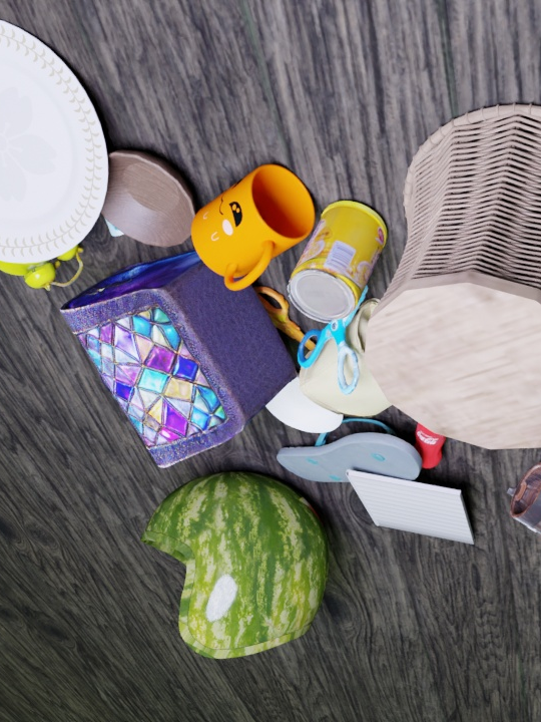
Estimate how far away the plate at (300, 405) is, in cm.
111.6
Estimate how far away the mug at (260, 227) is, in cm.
87.3
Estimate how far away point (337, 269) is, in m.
0.831
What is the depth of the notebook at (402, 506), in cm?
119.4
